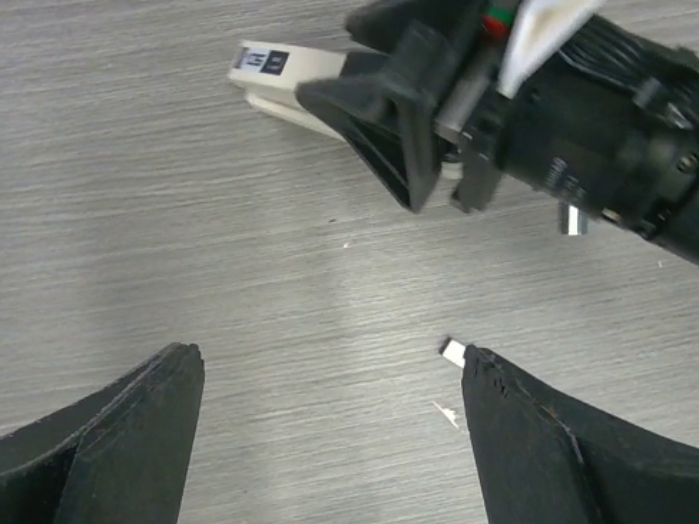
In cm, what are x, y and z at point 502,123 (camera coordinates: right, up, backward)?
(4.8, 4.3, -17.9)

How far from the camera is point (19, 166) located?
33.9cm

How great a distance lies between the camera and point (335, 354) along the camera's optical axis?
0.352 m

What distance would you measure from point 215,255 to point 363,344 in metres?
0.107

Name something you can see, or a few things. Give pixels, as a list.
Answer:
- stapler [288,83]

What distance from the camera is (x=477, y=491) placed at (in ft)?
1.178

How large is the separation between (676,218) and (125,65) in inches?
12.17

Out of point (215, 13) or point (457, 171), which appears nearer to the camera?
point (457, 171)

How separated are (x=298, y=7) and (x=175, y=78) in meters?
0.087

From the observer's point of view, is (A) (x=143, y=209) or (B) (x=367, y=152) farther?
(A) (x=143, y=209)

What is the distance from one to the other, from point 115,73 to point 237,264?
137 mm

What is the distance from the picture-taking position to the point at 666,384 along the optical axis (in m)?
0.365

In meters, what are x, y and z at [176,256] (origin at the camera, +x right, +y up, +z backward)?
(-0.106, 0.003, -0.346)

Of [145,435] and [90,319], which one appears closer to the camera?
[145,435]

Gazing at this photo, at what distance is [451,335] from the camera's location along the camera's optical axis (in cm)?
35.7

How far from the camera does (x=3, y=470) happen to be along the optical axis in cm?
6.6

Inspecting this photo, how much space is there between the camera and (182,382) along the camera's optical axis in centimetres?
12.8

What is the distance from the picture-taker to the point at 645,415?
365 millimetres
